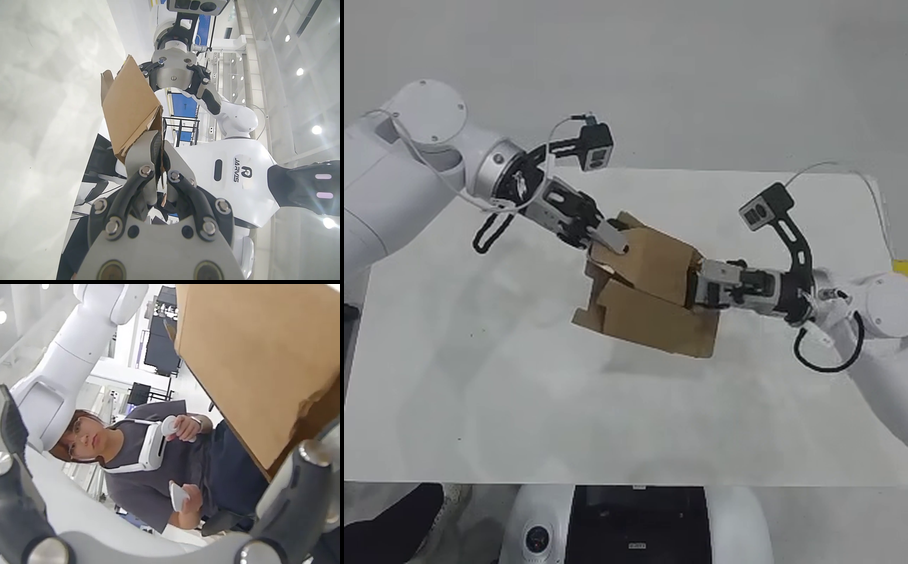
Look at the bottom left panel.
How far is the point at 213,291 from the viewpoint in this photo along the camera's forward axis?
0.369 feet

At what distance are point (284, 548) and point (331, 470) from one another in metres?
0.026

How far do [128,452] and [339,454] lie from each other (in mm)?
913

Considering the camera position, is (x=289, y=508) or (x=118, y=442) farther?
(x=118, y=442)

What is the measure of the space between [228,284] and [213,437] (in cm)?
82.6

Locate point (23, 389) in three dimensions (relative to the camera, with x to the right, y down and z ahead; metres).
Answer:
(-0.271, -0.063, 0.507)

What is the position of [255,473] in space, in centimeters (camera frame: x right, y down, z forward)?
(21.4, 12.2, 75.3)

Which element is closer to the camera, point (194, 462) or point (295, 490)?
point (295, 490)

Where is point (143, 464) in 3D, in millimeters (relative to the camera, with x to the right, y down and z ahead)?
(-87, 118, 904)

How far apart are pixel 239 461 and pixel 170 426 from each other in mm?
244

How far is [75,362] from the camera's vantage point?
501 mm

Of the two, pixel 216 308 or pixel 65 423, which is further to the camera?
pixel 65 423

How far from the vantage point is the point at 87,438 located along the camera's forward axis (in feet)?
3.051

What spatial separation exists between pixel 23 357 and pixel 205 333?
676.3 centimetres

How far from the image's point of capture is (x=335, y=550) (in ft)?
0.255

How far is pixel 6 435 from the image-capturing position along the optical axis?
0.091 metres

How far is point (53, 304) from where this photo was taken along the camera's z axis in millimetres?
6278

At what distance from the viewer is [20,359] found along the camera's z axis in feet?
19.232

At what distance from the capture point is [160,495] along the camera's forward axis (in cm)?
96.6

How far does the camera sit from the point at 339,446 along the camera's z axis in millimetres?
80

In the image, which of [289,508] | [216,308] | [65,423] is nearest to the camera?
[289,508]

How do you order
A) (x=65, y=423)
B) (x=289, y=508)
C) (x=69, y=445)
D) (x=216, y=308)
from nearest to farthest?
(x=289, y=508), (x=216, y=308), (x=65, y=423), (x=69, y=445)
